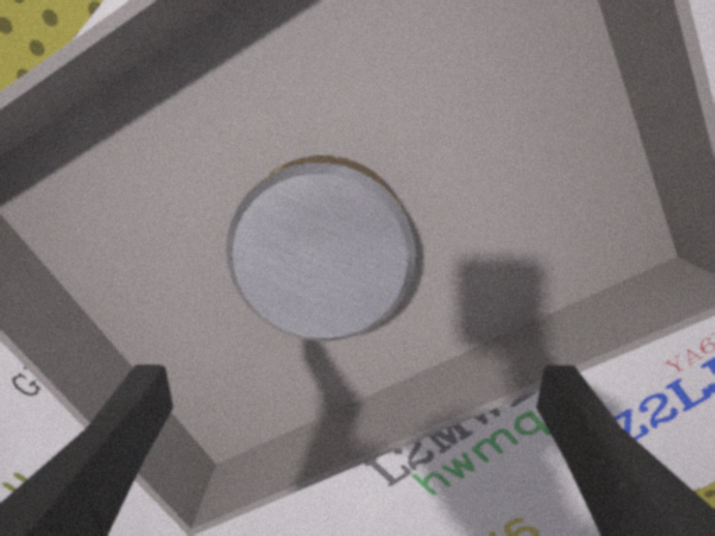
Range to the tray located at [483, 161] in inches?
8 inches
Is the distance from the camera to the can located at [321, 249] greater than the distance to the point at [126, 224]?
no
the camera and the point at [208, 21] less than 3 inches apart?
no
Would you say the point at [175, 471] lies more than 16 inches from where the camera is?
no
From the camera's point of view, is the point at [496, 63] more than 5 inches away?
yes
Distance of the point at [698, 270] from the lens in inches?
8 inches
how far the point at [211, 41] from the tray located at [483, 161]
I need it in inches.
5 inches
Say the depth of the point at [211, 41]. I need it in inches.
8 inches
